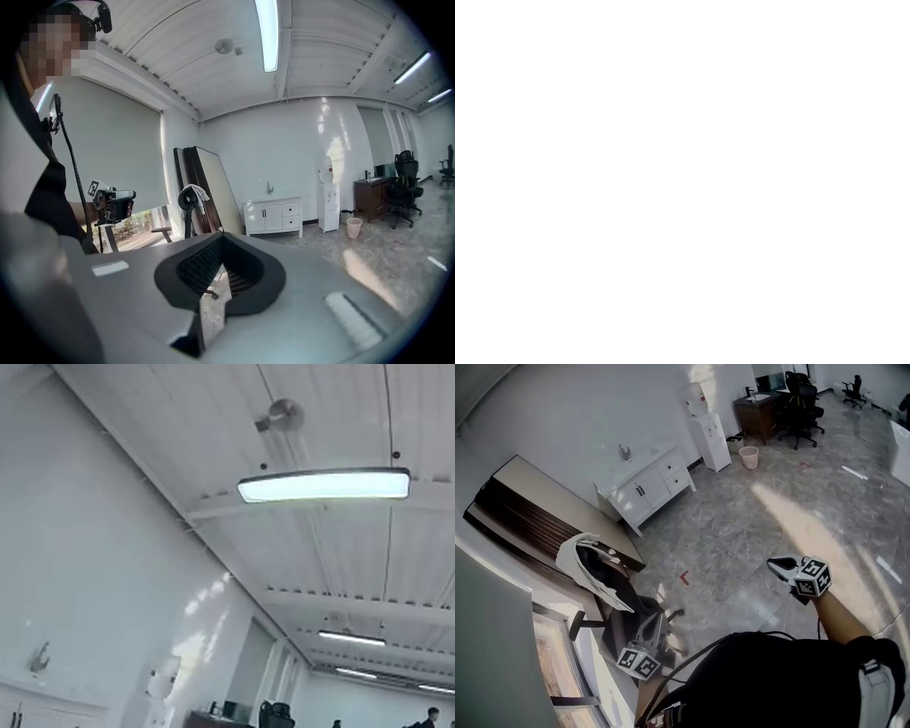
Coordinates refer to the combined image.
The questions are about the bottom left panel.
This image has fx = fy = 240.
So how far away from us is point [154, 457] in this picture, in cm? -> approximately 244.6 centimetres
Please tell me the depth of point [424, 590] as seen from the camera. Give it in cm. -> approximately 231.6 centimetres
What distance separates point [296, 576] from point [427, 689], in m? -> approximately 4.153 metres
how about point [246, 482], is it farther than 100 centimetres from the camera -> yes
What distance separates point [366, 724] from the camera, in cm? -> approximately 352.8 centimetres
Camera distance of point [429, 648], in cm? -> approximately 329.3 centimetres
